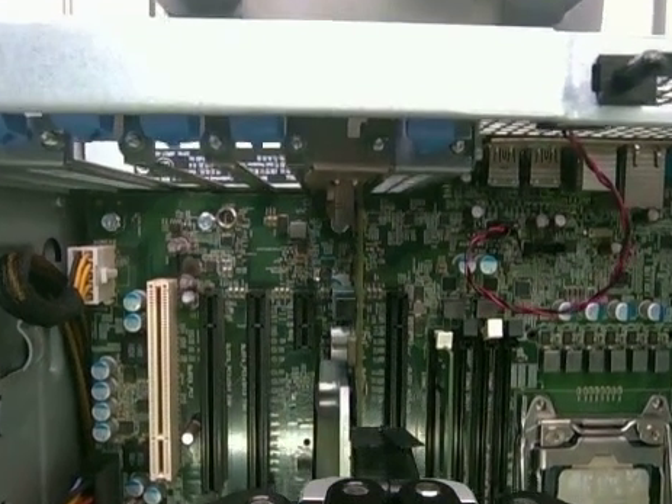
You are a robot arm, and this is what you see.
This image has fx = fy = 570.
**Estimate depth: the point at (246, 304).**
That's 25.4 cm.

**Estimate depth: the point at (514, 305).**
That's 25.5 cm.

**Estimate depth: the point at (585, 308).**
That's 25.2 cm.

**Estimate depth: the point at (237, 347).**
That's 25.5 cm.

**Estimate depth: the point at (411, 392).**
That's 25.6 cm.

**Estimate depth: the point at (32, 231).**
That's 22.2 cm.

